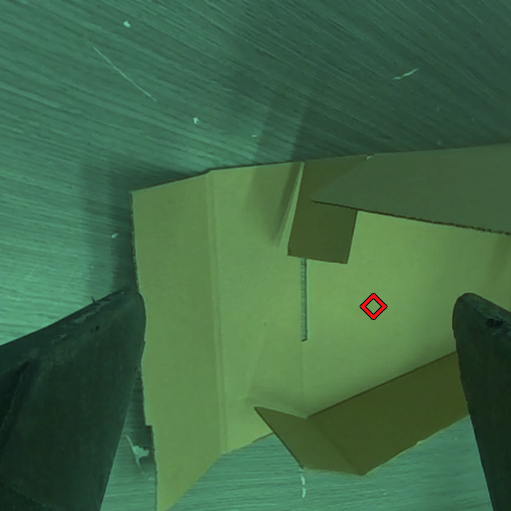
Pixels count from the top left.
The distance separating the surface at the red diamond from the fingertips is 0.239 m.
